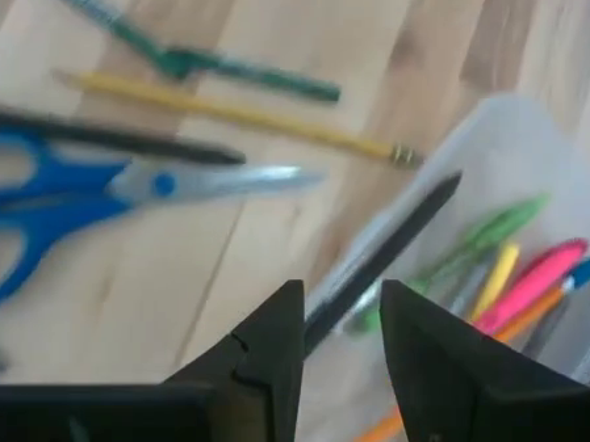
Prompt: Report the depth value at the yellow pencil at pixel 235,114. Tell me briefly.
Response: The depth of the yellow pencil at pixel 235,114 is 21.7 cm.

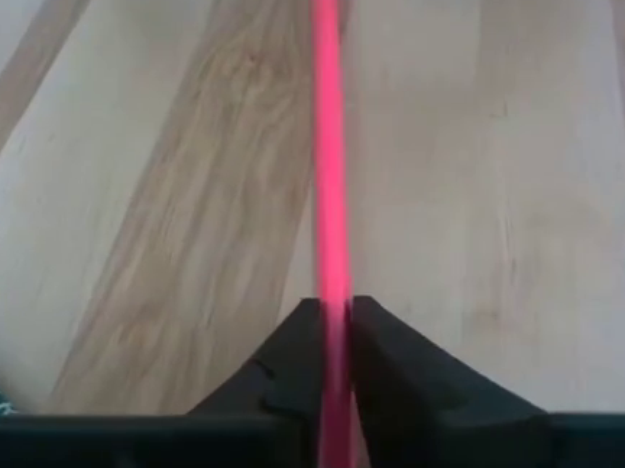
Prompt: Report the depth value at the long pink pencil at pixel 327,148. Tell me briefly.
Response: The depth of the long pink pencil at pixel 327,148 is 11.5 cm.

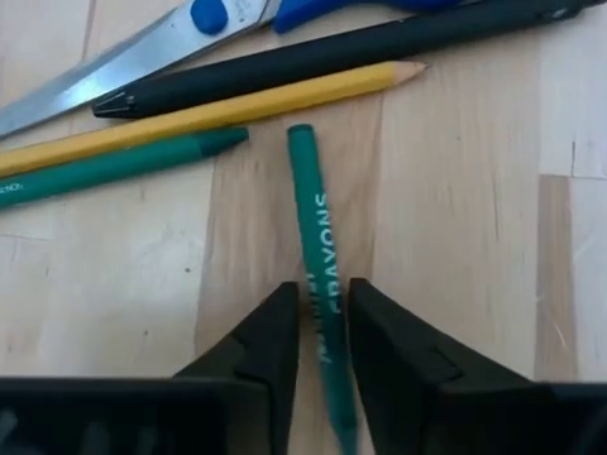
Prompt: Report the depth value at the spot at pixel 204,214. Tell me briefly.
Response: The depth of the spot at pixel 204,214 is 9.3 cm.

